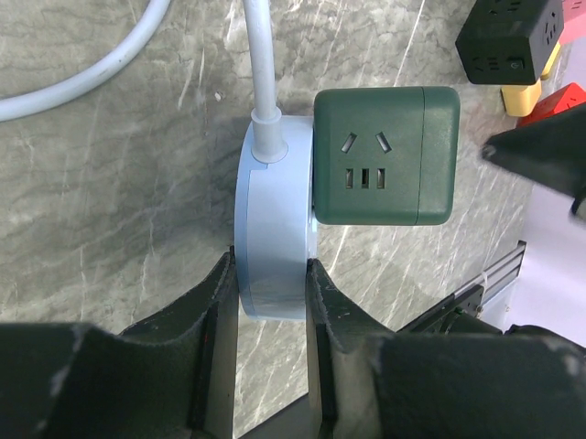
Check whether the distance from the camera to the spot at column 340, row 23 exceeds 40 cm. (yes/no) no
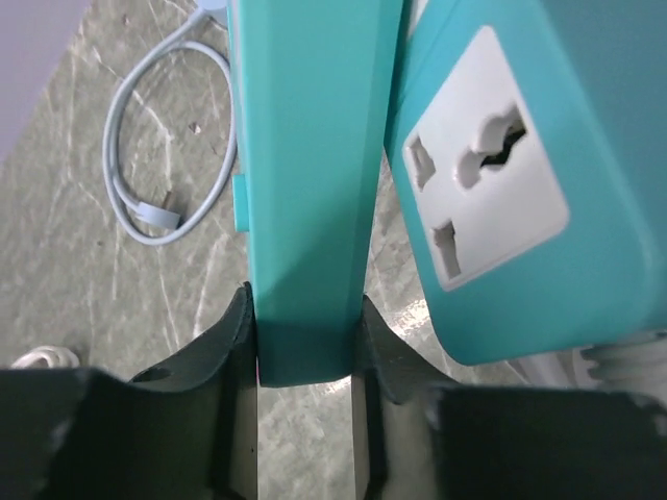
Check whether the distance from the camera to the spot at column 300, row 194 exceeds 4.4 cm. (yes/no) yes
